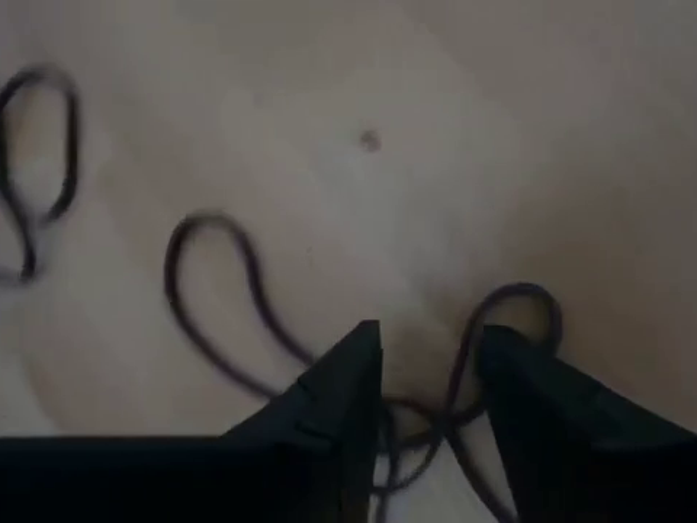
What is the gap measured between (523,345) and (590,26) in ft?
0.194

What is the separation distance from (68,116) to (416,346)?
109mm

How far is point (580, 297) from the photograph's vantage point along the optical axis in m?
0.085

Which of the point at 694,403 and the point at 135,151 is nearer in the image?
the point at 694,403

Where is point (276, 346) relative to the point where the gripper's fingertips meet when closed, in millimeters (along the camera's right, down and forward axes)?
(-35, 0, 2)

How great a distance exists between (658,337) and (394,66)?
0.238 feet

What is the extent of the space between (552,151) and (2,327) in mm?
155

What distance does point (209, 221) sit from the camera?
11.4 cm

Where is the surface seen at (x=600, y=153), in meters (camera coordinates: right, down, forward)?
(0.046, -0.020, 0.082)

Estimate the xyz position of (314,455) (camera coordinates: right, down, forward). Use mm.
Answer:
(-4, 21, 51)

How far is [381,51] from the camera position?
96 millimetres

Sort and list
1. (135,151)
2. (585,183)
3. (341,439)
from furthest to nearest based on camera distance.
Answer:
1. (135,151)
2. (585,183)
3. (341,439)

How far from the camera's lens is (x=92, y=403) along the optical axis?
132mm

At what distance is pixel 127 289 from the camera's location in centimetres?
12.5

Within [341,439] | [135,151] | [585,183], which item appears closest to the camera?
[341,439]

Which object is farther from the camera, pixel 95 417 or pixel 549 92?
pixel 95 417

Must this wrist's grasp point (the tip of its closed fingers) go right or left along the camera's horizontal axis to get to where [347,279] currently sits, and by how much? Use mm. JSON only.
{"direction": "left", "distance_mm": 19}

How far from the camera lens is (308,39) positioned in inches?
4.02

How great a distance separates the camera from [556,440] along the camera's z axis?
0.065 meters

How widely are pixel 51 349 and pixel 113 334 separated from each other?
0.024 metres

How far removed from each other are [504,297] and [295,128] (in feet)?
0.188

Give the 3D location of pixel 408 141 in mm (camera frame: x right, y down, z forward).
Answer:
(12, -24, 95)

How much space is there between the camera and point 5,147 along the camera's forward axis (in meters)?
0.138

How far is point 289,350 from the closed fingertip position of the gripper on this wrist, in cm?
3.2

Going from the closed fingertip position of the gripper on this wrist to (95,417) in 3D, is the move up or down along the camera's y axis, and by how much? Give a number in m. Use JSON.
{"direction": "down", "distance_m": 0.023}

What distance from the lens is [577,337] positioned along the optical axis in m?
0.086

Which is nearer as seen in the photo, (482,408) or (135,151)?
(482,408)
